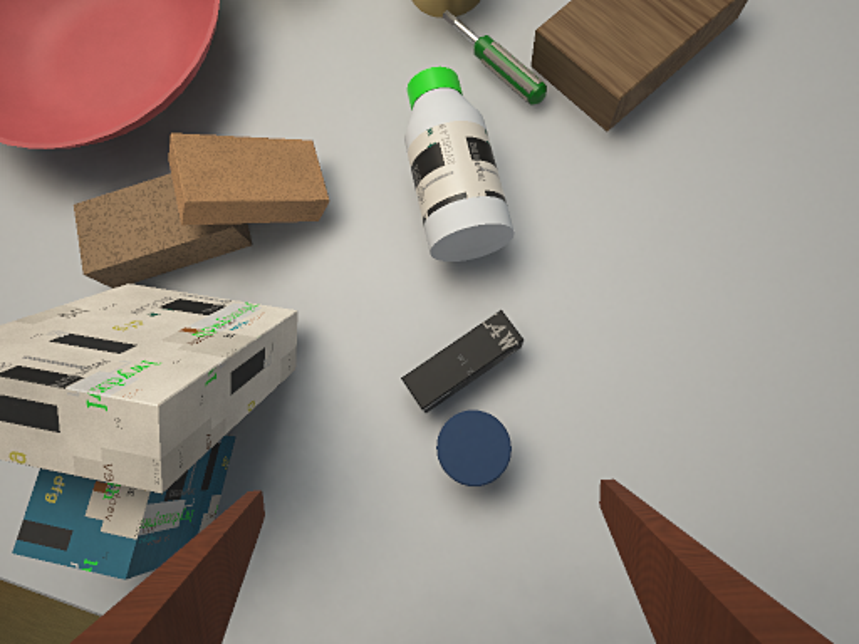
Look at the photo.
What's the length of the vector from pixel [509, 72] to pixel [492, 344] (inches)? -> 6.5
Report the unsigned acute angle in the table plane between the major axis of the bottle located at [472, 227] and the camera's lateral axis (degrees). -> 78
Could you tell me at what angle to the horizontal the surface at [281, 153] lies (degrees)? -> 33
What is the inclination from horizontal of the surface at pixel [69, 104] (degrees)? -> 3
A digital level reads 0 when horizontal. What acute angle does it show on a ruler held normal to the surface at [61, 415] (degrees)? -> 59
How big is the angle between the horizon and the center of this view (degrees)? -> 75
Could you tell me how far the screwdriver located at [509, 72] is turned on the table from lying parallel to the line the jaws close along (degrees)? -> 50
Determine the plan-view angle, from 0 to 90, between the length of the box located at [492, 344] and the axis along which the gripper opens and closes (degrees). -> 32
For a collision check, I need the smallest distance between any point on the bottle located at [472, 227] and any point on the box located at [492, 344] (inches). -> 1.5
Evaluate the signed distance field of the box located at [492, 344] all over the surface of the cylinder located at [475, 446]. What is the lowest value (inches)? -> 0.5
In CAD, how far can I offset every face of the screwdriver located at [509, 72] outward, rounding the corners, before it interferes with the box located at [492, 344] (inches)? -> 5.1
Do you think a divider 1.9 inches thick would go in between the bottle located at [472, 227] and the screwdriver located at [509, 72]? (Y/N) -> N
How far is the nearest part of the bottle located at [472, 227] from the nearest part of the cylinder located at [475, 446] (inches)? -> 3.3
